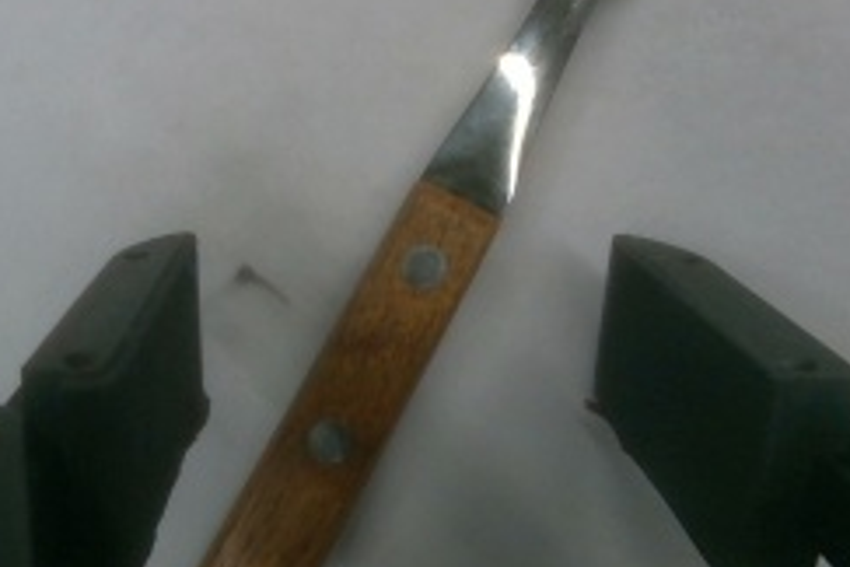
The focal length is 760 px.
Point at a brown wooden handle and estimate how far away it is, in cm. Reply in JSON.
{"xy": [285, 523], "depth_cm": 10.5}
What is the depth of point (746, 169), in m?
0.112
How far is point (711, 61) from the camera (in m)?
0.114
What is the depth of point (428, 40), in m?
0.119
